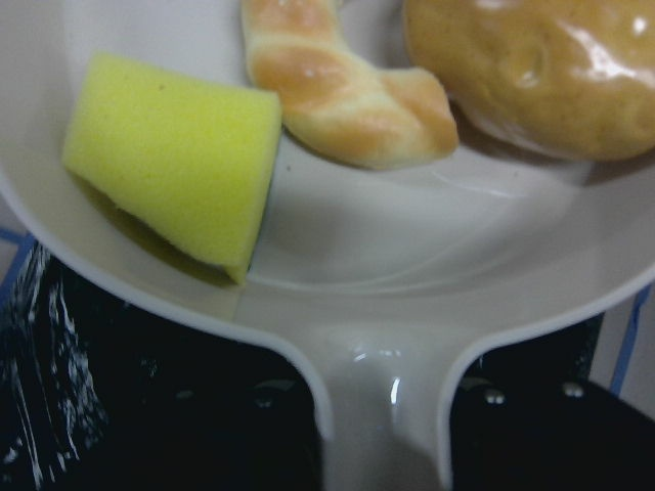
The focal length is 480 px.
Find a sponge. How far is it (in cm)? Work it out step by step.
Location: (178, 147)
Endpoints: (65, 142), (267, 190)
Apparent size = √((267 − 65)² + (190 − 142)²) = 208 px
Real size ≈ 6.0 cm
Depth = focal length × real size / apparent size = 480 × 6.0 / 208 = 13.8 cm
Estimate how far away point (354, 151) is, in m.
0.162
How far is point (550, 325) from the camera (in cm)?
13.0
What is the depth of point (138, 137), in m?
0.138
